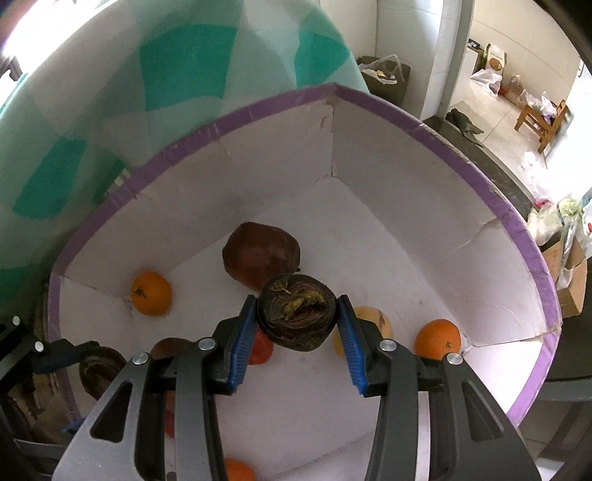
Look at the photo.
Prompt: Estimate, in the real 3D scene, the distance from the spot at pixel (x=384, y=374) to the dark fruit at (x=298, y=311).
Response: 5.0 cm.

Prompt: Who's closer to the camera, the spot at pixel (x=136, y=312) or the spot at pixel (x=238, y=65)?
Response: The spot at pixel (x=238, y=65).

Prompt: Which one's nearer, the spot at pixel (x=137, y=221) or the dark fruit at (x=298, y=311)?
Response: The dark fruit at (x=298, y=311).

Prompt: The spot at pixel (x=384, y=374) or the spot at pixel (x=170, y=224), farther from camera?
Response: The spot at pixel (x=170, y=224).

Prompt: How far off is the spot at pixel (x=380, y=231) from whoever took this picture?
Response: 21.1 cm.

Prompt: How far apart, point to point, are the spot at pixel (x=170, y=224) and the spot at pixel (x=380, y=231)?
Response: 19.6 cm.

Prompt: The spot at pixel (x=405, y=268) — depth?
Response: 19.4 cm.

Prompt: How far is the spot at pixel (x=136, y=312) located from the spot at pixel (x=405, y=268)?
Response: 28.7 cm.

